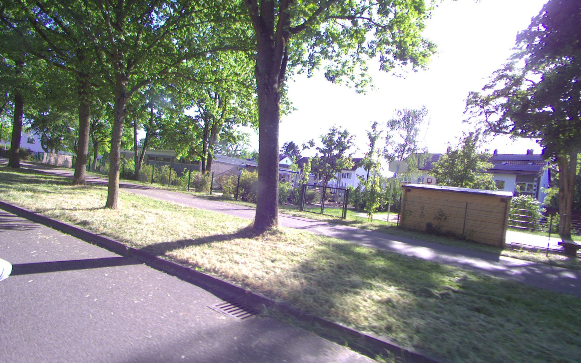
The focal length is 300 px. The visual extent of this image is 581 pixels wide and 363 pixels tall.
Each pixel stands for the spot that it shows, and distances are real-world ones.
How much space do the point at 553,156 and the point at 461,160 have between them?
21.8 m

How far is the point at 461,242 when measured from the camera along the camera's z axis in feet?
36.7

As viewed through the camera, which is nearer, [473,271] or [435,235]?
[473,271]

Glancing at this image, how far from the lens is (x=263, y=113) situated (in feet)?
23.6

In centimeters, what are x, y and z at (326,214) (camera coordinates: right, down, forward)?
(189, 129, 1625)

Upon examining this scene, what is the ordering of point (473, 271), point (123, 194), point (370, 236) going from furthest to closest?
point (123, 194) → point (370, 236) → point (473, 271)

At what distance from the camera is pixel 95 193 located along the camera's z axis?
12.7 m

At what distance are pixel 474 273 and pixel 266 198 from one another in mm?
4772

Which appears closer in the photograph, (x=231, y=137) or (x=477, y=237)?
(x=477, y=237)

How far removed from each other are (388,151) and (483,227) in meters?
24.1

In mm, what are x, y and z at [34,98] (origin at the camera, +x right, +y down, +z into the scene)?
(-18432, -6272, 21403)

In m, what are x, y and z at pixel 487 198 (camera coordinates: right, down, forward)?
(7.73, 0.35, 11.81)

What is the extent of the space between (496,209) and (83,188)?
17.9 meters

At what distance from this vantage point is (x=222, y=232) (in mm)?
7285

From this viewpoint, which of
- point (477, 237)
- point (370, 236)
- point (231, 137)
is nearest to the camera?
point (370, 236)

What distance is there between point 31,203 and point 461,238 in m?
14.4

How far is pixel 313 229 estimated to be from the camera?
10.3 metres

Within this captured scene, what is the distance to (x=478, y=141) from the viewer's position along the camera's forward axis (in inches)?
1210

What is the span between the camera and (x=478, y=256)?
8685 mm

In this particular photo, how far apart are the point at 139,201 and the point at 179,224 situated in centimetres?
566

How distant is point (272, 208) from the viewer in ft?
23.9

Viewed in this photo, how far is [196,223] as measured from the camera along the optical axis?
8167 mm

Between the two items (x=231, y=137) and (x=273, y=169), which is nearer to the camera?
(x=273, y=169)
